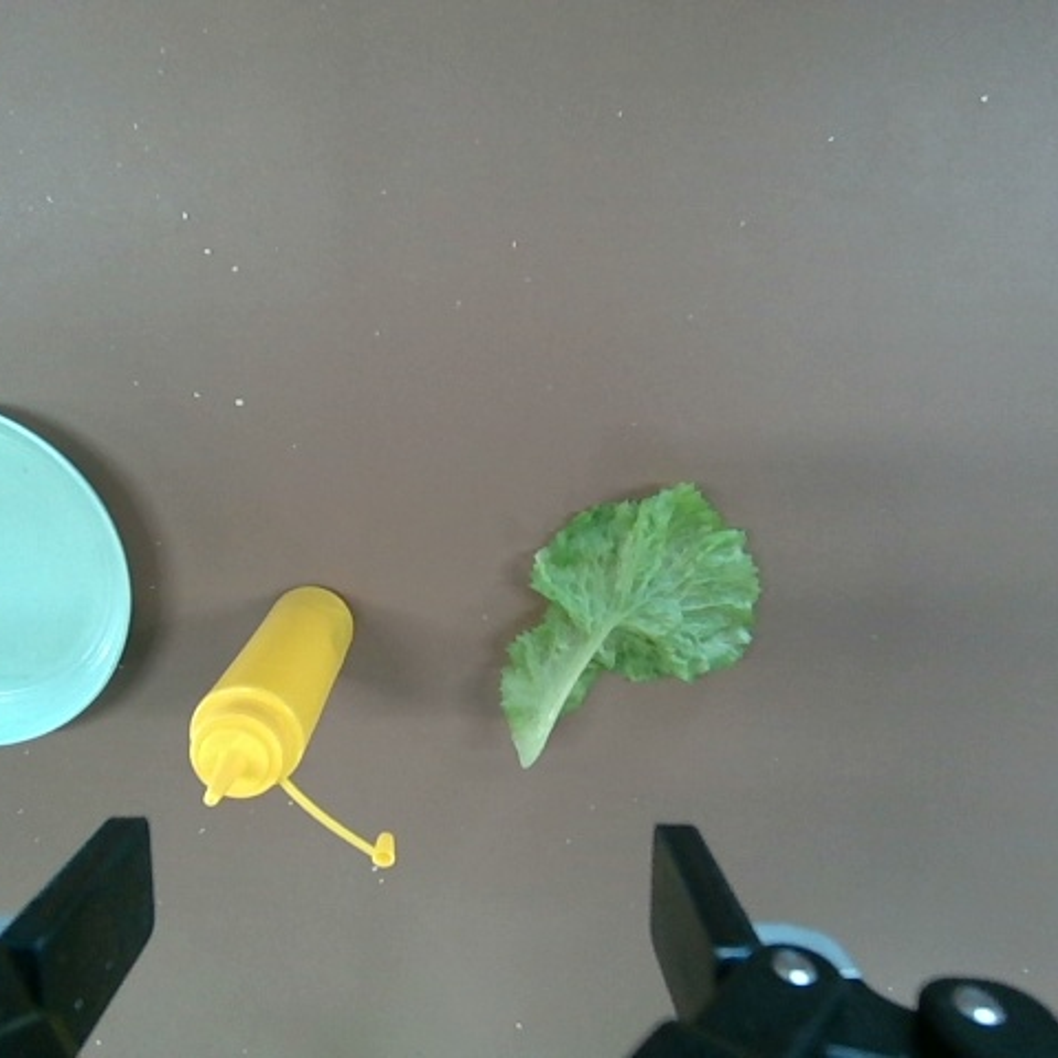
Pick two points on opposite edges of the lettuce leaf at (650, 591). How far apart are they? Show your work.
Physical span ≈ 14.1 cm
Edge pixels: (510, 662), (744, 544)
Span in pixels = √((744 − 510)² + (662 − 544)²) = 262 px
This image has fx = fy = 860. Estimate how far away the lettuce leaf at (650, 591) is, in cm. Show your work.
Distance = focal length × physical span / span in pixels = 860 × 14.1 / 262 = 46.3 cm
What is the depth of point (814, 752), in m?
0.498
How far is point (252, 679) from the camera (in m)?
0.348
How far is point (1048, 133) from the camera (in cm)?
40.7
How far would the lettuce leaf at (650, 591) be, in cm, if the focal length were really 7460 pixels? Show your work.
Distance = focal length × physical span / span in pixels = 7460 × 14.1 / 262 = 401.5 cm
